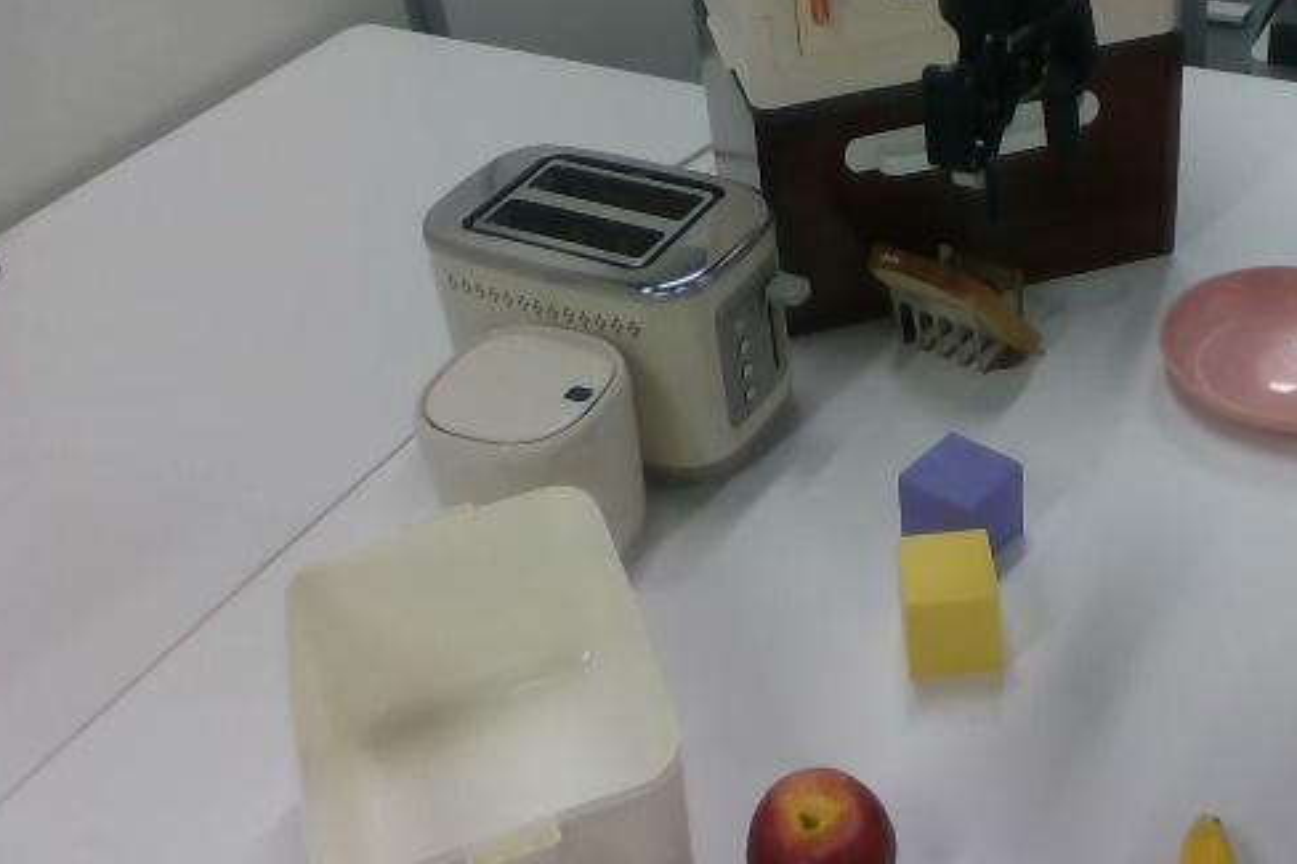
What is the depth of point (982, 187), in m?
0.932
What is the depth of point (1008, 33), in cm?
91.7
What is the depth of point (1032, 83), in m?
0.946
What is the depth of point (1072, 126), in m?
0.996
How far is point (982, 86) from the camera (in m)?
0.929
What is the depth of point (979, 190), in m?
0.930
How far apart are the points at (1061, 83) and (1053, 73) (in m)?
0.011
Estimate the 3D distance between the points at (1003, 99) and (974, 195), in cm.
5.8
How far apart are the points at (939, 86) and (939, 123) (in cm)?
2.2
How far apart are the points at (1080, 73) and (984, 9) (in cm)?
12.6
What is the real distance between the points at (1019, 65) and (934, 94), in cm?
5.5
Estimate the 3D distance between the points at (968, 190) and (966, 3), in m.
0.109
